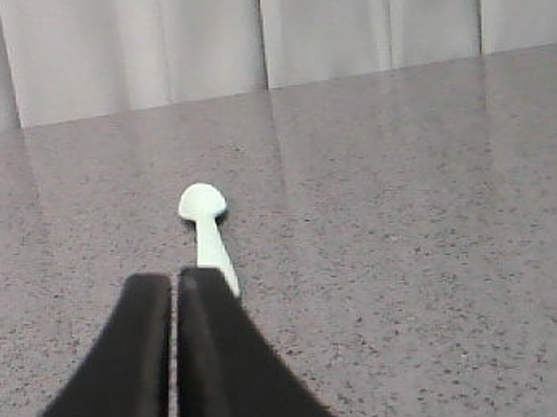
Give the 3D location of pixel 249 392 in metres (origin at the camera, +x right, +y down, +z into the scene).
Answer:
(-0.003, 0.019, 0.086)

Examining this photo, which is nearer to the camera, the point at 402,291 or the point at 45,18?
the point at 402,291

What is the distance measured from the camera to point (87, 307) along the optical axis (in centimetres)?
43.7

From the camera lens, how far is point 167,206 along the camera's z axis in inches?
22.23

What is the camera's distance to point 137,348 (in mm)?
93

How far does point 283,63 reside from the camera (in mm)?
837

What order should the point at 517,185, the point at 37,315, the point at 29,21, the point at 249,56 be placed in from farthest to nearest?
the point at 249,56 → the point at 29,21 → the point at 517,185 → the point at 37,315

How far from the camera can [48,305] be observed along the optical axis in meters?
0.442

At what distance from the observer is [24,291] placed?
462 mm

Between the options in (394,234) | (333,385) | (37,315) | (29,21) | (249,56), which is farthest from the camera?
(249,56)

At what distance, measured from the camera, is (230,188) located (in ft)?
1.912

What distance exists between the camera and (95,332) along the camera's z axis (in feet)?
1.345

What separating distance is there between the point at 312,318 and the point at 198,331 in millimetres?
308

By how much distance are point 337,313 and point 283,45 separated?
18.86 inches

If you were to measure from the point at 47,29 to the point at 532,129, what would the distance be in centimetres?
47.4

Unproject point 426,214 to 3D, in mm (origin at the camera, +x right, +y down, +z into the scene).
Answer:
(88, 2, 504)

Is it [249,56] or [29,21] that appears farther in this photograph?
[249,56]

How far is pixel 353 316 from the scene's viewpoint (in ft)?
1.318

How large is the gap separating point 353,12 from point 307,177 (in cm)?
32.2

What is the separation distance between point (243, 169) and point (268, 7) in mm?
259

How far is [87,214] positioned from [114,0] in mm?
331

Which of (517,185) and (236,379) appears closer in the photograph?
(236,379)

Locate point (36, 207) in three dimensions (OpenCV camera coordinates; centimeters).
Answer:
(-18.4, 0.1, 59.3)
